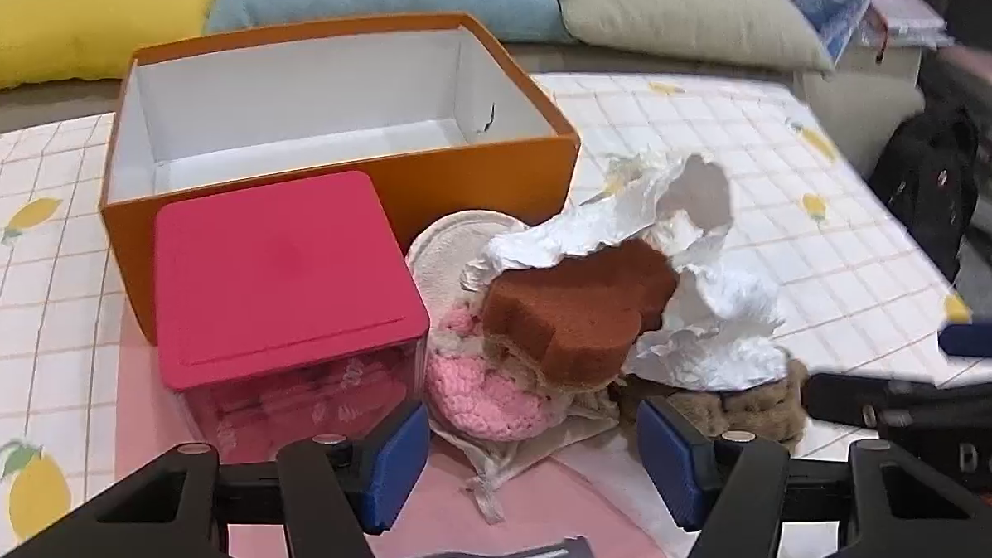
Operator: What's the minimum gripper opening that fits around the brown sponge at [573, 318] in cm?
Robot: 8.4
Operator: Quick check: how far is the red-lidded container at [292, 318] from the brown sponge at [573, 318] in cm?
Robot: 12.0
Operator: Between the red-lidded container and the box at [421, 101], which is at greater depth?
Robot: box
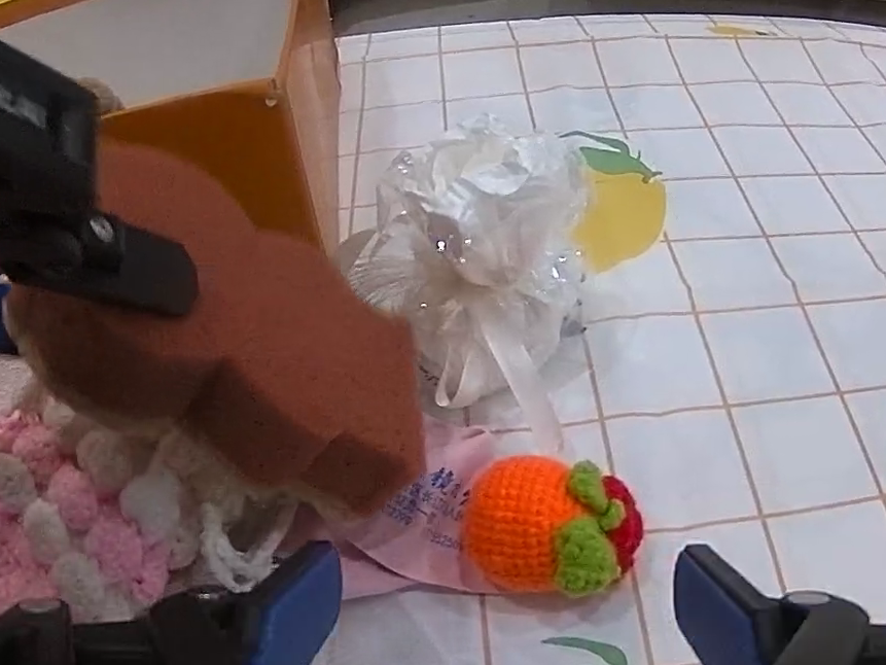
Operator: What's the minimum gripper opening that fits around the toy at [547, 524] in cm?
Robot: 5.1
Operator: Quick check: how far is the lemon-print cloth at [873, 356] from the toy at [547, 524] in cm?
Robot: 16.6
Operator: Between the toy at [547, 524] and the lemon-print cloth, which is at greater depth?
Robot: lemon-print cloth
